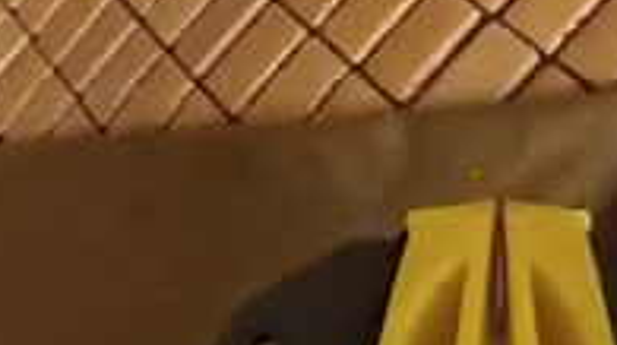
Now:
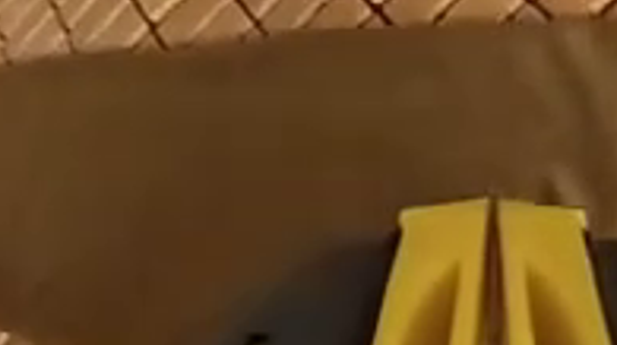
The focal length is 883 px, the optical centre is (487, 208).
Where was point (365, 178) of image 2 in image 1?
[176, 289]
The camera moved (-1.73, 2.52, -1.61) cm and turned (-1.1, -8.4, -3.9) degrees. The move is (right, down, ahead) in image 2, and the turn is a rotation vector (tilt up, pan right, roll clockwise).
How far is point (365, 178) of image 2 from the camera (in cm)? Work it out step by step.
Match in image 1: (176, 289)
Lens distortion: too large to triangulate
Depth by eye ≈ 36.9 cm
